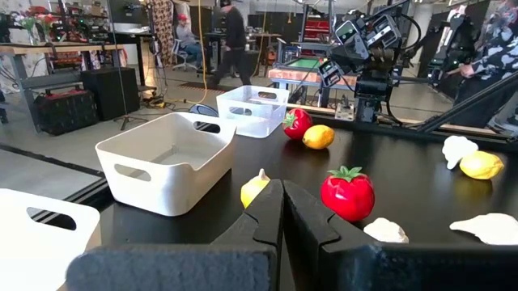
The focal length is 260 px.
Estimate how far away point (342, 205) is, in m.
0.326
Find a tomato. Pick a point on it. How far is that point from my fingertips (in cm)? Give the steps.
Where the fingertips would meet: at (285, 193), depth ≈ 11.0 cm
Tomato: at (348, 192), depth ≈ 32.4 cm
Ahead = object depth - fingertip depth = 32.4 - 11.0 = 21.4 cm
Right of the fingertips ≈ 9.9 cm
Down from the fingertips ≈ 3.6 cm
Distance = √(ahead² + right² + down²) = √(21.4² + 9.9² + 3.6²) = 23.9 cm
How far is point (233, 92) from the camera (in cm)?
67.9
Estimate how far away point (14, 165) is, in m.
2.108
